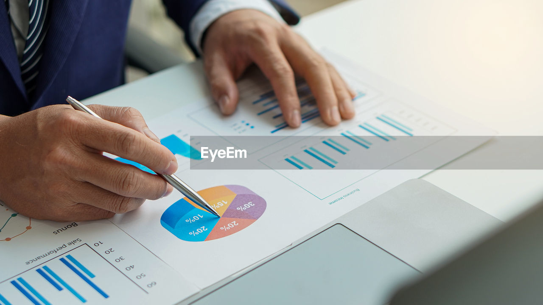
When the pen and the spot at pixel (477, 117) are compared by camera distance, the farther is the spot at pixel (477, 117).
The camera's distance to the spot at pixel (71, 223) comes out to 0.476 metres.
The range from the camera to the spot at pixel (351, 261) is 0.448 metres.
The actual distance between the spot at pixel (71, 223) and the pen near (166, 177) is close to 0.072 metres.
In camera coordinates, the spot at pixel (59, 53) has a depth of 0.594 metres.
